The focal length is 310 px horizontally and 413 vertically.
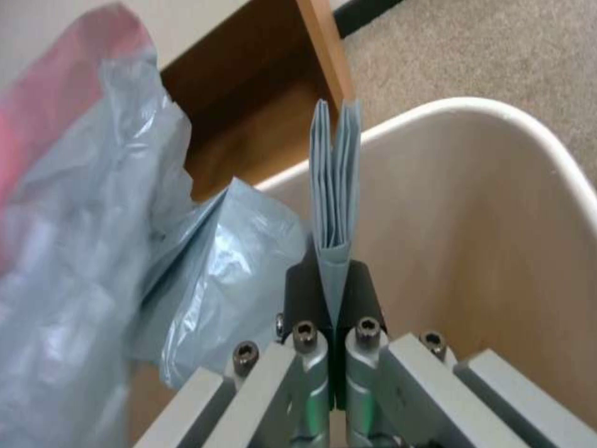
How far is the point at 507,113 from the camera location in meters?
0.153

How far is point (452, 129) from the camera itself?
0.642ft

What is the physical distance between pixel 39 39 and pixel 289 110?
35.3cm

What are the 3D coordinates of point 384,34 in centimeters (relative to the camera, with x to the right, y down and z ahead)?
(18.2, -30.1, 64.6)

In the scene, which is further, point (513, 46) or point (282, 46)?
point (282, 46)

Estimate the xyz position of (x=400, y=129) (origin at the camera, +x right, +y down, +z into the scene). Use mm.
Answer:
(69, -48, 208)

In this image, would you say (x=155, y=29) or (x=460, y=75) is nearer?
(x=155, y=29)

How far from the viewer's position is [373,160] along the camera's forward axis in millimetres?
222

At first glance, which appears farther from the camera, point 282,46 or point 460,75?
point 282,46

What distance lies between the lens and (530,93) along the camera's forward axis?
446 mm

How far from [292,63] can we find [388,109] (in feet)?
0.681

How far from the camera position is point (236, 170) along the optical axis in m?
0.558

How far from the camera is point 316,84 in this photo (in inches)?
21.89

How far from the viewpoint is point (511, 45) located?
0.495 m

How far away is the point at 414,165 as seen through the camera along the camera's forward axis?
22.0cm

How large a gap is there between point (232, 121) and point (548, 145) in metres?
0.577

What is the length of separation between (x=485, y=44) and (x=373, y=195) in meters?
0.441
